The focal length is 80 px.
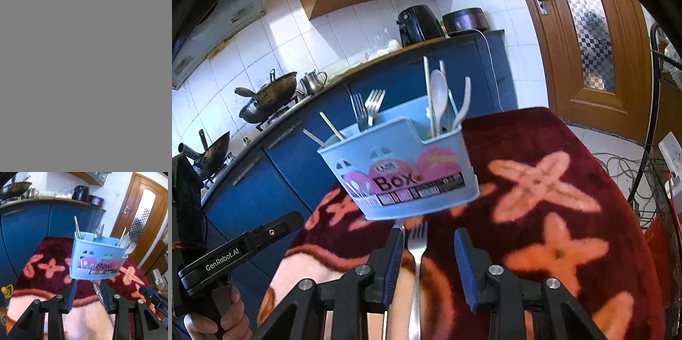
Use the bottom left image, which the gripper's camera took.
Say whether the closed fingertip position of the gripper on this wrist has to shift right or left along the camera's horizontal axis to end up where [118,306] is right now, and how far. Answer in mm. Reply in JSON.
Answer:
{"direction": "right", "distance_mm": 23}

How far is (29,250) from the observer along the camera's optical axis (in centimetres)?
51.8

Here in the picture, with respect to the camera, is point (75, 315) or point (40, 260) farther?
point (40, 260)

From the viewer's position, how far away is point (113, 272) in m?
0.281

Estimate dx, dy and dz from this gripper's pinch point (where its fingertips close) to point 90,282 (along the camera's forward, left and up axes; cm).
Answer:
(12.8, -1.2, -4.6)

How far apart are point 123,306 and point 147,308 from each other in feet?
0.082

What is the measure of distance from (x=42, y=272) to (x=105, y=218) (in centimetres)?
157.6

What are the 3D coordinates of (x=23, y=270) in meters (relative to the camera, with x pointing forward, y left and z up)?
(0.221, 0.218, -0.046)

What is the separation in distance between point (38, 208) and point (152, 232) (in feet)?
5.671

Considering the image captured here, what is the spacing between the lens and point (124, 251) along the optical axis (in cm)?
22.2

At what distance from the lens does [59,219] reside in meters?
0.636

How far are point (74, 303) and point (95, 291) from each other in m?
0.078

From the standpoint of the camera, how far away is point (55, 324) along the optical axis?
0.137 feet

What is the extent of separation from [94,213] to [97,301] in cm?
123.9

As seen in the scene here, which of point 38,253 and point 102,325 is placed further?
point 38,253

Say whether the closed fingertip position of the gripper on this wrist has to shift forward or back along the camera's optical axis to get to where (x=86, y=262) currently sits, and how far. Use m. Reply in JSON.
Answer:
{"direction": "forward", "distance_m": 0.095}

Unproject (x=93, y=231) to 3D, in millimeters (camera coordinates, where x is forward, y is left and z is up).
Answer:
(1482, -185, 470)

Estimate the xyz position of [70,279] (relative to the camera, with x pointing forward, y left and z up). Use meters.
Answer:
(0.251, 0.045, -0.075)

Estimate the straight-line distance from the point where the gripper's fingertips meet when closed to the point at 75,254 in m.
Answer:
0.102

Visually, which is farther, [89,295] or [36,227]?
[36,227]

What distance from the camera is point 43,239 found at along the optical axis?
0.424m

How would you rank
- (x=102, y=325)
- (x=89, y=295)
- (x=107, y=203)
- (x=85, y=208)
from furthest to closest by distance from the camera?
(x=107, y=203) > (x=85, y=208) > (x=89, y=295) > (x=102, y=325)

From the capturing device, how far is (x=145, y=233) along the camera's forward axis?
3.767 ft

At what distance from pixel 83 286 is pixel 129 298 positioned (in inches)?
6.60

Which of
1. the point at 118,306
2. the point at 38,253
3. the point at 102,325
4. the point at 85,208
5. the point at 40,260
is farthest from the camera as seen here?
the point at 85,208

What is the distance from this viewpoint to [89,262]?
22.4 centimetres

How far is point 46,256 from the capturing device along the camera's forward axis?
311 millimetres
